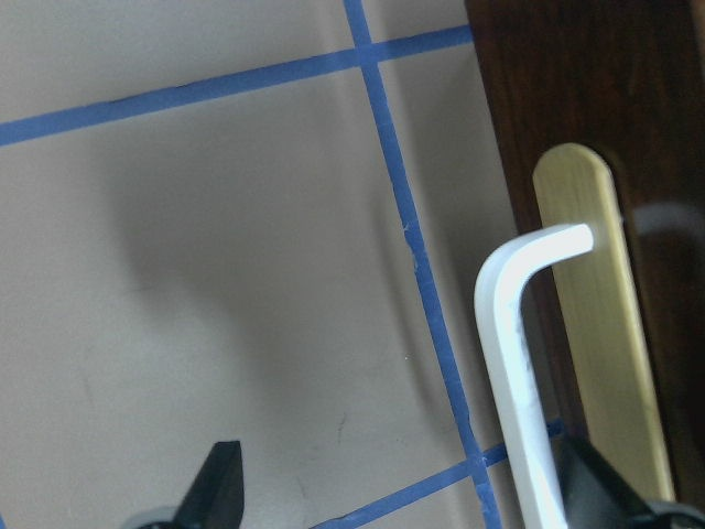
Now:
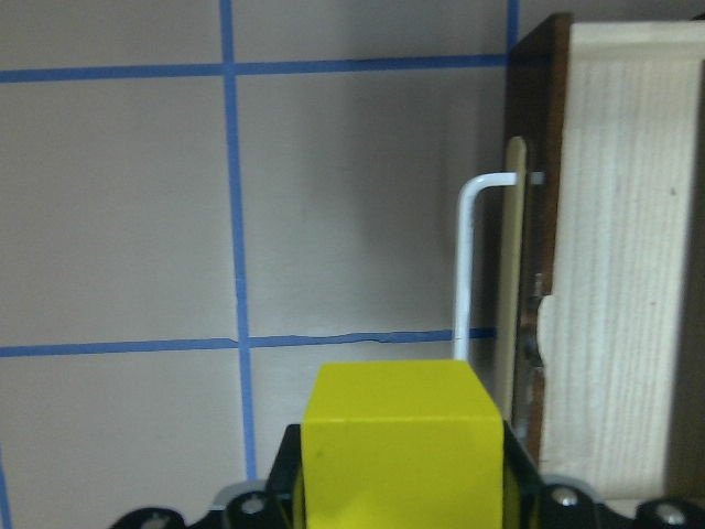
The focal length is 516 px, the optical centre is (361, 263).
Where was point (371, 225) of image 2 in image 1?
[243, 388]
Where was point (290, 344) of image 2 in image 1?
out of view
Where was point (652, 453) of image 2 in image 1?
out of view
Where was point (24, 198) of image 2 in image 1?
out of view
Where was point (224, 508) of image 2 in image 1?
on the gripper
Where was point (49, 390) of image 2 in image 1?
out of view
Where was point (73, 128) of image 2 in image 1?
out of view
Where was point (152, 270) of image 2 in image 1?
out of view
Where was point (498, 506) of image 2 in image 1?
out of view
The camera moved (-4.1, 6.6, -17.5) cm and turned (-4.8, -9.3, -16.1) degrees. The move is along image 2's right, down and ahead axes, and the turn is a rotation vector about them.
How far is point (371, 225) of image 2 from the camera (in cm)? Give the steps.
Same point in image 1: (243, 388)
Lens distortion: small
Corrected for the turn = (243, 388) rotated by (4.8, 9.3, 16.1) degrees = (306, 316)
Disparity in y = 316 − 225 = 91 px
Pixels from centre = 316 − 263 = 53 px
Depth = (focal length × move down − pixels from centre × move ahead) ÷ disparity = (516 × 6.6 − 53 × (-17.5)) ÷ 91 = (3405.6 − (-927.5)) ÷ 91 = 4333.1 ÷ 91 = 47.6 cm
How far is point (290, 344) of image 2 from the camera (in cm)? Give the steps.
Same point in image 1: out of view, so can't triangulate
Estimated depth ≈ 49.3 cm
